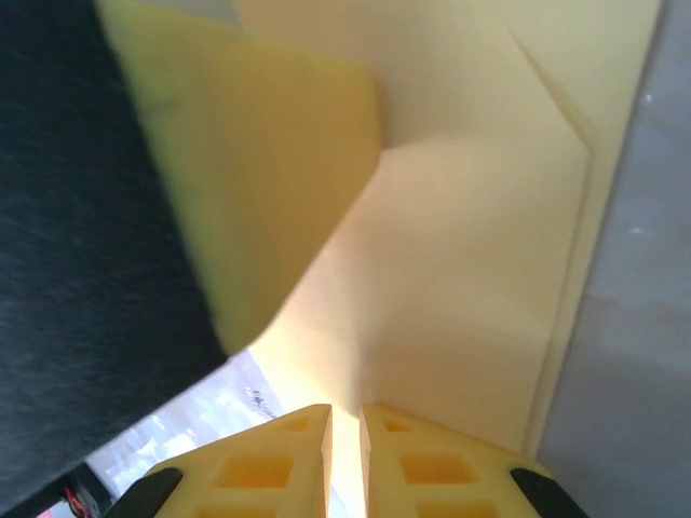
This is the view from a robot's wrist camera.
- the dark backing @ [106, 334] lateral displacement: Left by 0.02 metres
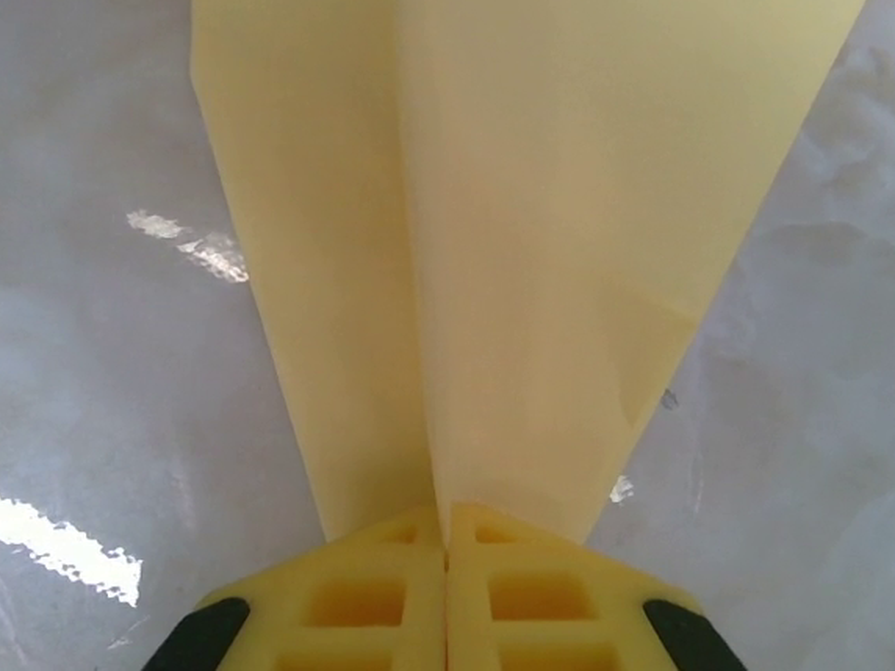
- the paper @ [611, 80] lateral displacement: Right by 0.03 metres
